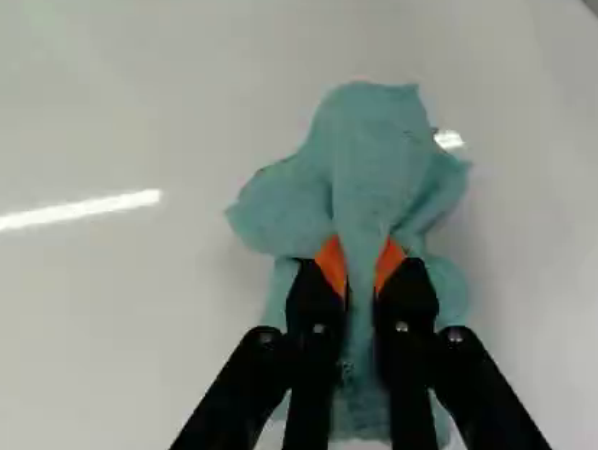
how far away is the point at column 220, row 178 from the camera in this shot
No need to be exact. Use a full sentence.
The camera sees the point at column 220, row 178 at a depth of 0.28 m.
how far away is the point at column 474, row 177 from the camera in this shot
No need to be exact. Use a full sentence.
The camera sees the point at column 474, row 177 at a depth of 0.25 m.
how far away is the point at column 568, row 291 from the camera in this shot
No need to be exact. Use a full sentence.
The camera sees the point at column 568, row 291 at a depth of 0.22 m.
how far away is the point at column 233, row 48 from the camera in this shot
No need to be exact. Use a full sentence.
The camera sees the point at column 233, row 48 at a depth of 0.31 m.
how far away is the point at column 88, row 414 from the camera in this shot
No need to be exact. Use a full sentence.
The camera sees the point at column 88, row 414 at a depth of 0.26 m.
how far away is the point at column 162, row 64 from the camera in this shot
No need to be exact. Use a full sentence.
The camera sees the point at column 162, row 64 at a depth of 0.32 m.
